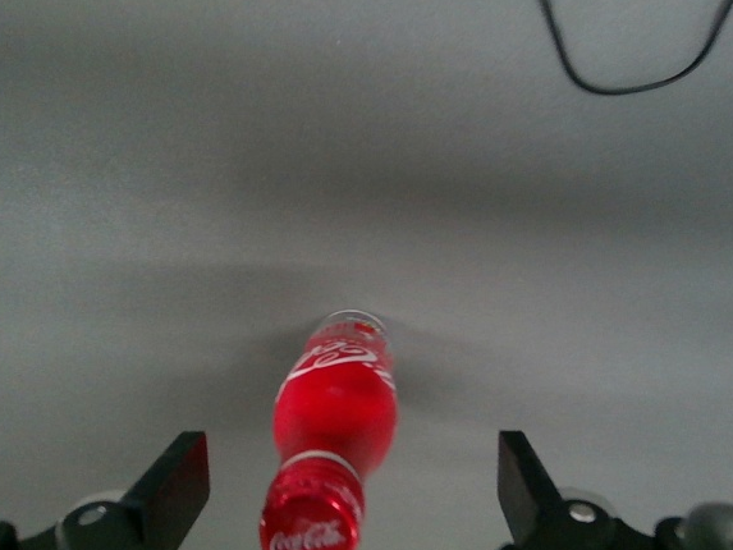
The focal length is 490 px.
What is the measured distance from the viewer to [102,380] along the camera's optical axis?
0.308 metres

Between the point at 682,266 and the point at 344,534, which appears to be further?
the point at 682,266

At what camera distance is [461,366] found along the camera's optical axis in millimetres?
303

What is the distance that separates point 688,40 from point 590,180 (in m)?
0.098

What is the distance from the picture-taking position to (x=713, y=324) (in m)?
0.297

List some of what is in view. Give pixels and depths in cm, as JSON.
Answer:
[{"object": "coke bottle", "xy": [331, 457], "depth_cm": 14.2}]

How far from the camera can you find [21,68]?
0.951 feet

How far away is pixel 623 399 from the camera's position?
303mm

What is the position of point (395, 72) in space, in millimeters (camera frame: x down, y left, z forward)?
(-119, -17, 286)

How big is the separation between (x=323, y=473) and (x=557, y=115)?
0.247 meters

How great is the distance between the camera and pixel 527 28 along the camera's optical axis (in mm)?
281

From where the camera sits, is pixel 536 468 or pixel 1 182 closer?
pixel 536 468

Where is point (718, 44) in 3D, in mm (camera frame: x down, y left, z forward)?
(-135, -206, 280)

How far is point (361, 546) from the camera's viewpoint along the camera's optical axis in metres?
0.315

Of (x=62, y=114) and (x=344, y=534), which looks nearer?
(x=344, y=534)

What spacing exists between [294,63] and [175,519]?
0.248 m

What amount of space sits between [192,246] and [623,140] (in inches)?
10.44

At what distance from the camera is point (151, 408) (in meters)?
0.309
